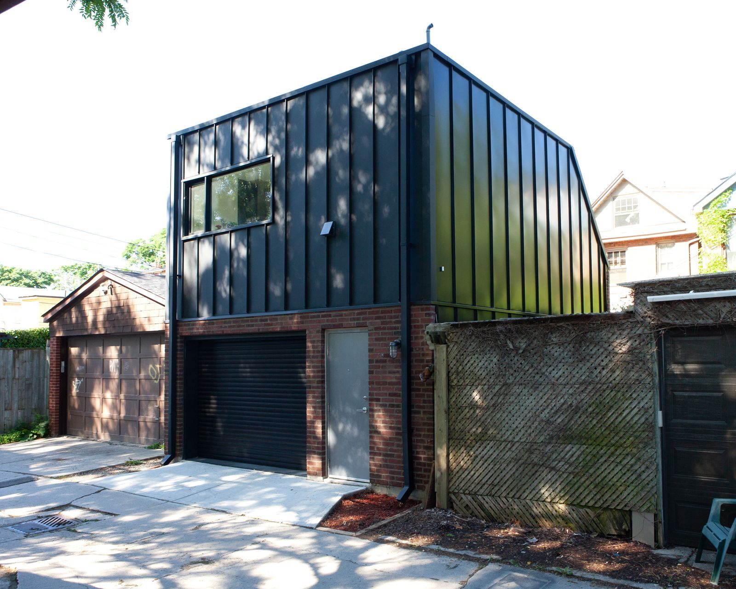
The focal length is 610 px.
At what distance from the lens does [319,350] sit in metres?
9.61

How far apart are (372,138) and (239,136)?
3.12m

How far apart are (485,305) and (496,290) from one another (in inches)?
18.4

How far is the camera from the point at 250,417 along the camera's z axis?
1094 centimetres

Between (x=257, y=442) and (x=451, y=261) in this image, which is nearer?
(x=451, y=261)

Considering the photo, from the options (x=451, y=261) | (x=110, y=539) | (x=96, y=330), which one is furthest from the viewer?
(x=96, y=330)

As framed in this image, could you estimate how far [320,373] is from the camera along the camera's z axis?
957 cm

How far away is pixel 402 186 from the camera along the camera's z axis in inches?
345

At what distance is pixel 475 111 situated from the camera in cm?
1019

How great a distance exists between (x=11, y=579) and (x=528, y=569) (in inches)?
195

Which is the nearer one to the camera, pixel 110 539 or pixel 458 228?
pixel 110 539

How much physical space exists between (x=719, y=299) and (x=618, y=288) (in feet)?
68.2

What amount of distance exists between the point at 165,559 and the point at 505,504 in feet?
12.5

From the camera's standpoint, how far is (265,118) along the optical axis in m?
10.8

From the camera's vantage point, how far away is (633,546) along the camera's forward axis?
6.14 m

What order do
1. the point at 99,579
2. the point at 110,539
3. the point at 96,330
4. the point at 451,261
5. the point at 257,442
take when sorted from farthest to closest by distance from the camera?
the point at 96,330 > the point at 257,442 > the point at 451,261 > the point at 110,539 > the point at 99,579

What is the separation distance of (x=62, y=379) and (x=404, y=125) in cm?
1207

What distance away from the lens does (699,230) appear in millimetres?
18969

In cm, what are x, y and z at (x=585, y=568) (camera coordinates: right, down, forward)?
(203, 255, 572)

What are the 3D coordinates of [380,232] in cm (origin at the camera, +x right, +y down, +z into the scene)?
(19, -92, 908)

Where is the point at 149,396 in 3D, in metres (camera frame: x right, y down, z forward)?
(-4.82, 2.26, 13.52)

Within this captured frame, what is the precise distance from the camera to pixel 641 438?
6.35 metres

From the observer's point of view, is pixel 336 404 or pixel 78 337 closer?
pixel 336 404
